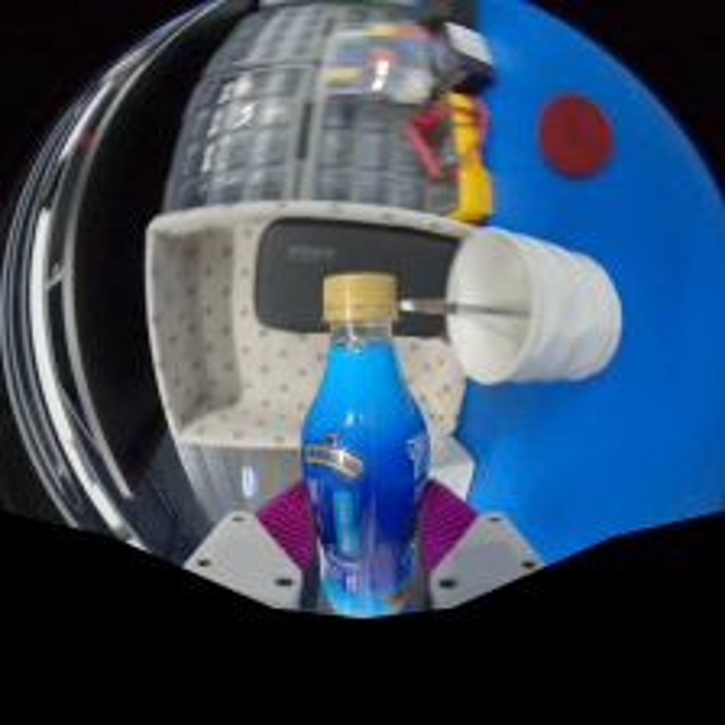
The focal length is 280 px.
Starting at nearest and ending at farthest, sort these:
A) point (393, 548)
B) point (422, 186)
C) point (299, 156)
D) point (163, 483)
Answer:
point (393, 548)
point (299, 156)
point (422, 186)
point (163, 483)

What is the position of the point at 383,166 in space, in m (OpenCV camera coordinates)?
(0.025, -0.251, 0.302)

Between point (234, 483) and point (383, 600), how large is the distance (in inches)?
25.34

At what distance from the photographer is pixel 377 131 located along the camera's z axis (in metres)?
0.28

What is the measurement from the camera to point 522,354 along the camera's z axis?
110 millimetres

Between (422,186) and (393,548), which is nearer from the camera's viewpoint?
(393,548)

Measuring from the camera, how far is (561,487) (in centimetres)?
16.7

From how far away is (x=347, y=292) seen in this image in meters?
0.10

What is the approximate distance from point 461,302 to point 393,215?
0.404 feet

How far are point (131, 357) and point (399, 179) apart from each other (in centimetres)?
44.6

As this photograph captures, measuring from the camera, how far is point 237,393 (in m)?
0.35

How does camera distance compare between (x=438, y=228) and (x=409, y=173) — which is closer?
(x=438, y=228)

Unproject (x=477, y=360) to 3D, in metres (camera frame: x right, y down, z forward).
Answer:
(0.067, 0.000, 0.158)

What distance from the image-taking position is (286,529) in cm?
8.8

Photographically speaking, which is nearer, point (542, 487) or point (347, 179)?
point (542, 487)

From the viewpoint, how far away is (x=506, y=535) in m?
0.07

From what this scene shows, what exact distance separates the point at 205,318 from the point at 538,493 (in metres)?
0.40

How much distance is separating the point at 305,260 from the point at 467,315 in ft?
0.48

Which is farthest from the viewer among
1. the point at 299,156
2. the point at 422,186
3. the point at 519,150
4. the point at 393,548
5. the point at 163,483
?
the point at 163,483

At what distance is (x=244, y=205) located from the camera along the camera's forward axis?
206 millimetres

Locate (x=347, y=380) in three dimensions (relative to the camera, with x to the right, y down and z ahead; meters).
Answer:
(-0.006, 0.007, 0.098)

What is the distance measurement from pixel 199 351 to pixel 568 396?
39.4cm

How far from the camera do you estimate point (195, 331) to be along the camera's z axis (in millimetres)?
308
